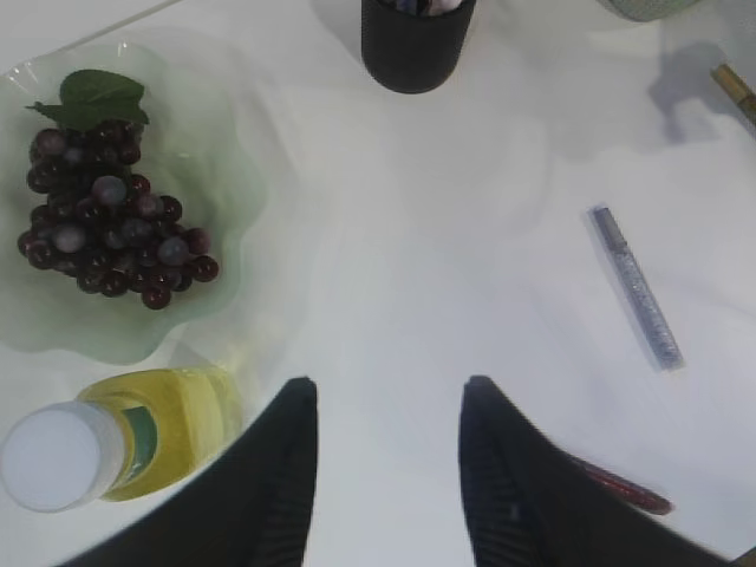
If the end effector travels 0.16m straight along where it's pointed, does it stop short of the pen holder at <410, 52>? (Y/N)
Y
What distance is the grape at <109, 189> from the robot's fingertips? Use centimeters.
29.9cm
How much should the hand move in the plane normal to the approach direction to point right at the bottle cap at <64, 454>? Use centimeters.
Left 12.1cm, down 7.2cm
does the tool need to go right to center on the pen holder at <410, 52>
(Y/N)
Y
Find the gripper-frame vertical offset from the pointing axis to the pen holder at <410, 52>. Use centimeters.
Up 6.4cm
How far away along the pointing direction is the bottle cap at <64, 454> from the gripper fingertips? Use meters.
0.078m
